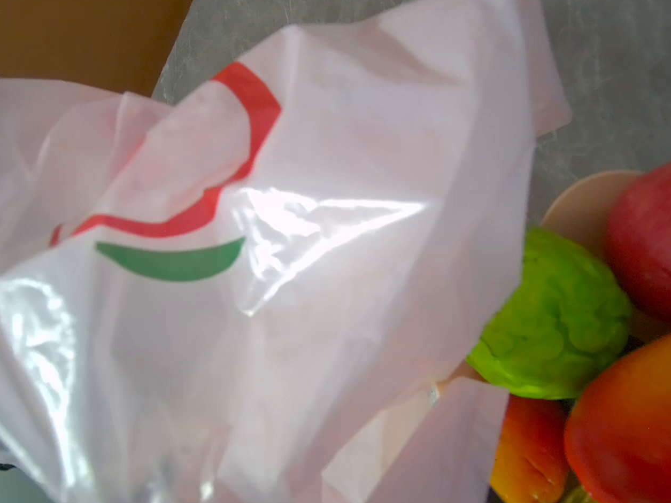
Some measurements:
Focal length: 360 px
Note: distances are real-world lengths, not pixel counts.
pixel (45, 43) → pixel (249, 20) length	276 millimeters
pixel (625, 360) depth value	125 millimeters
depth reading for pixel (592, 457)	117 millimeters
